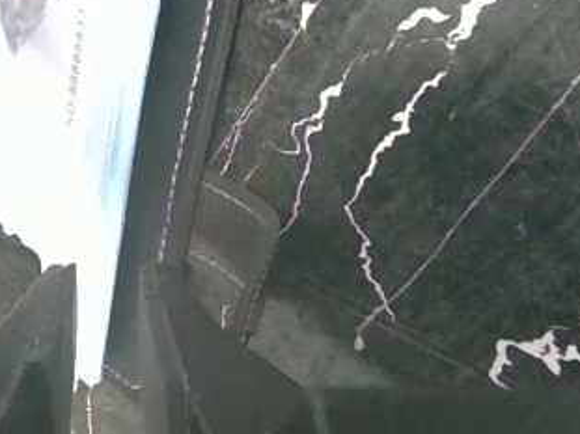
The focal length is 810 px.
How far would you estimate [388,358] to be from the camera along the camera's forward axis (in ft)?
0.489

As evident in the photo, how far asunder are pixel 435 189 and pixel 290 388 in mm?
56

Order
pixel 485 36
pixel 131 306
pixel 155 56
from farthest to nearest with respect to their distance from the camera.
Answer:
pixel 131 306 > pixel 155 56 > pixel 485 36

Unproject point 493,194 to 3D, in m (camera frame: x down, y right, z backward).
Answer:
(-0.004, 0.029, -0.129)

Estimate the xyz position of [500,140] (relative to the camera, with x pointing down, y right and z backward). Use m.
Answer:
(-0.011, 0.030, -0.126)

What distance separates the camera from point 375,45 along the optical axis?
13.2cm

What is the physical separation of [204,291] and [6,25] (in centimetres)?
7.3

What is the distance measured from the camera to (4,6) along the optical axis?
16.8 centimetres

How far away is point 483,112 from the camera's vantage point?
0.126 m

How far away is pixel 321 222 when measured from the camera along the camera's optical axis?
148 millimetres

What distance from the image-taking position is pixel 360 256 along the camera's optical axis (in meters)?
0.146

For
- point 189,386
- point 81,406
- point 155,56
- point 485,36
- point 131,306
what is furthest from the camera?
point 81,406

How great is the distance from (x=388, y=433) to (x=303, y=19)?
109mm

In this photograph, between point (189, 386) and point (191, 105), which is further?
point (191, 105)

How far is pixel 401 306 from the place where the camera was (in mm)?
144

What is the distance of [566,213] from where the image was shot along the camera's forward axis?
124mm

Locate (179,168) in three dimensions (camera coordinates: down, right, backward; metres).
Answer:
(-0.009, -0.022, -0.158)

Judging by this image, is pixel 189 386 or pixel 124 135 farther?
pixel 124 135

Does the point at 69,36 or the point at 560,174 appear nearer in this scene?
the point at 560,174

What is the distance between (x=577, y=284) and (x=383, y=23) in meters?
0.047

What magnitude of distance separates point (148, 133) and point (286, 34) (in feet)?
0.117

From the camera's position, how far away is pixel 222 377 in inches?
3.50
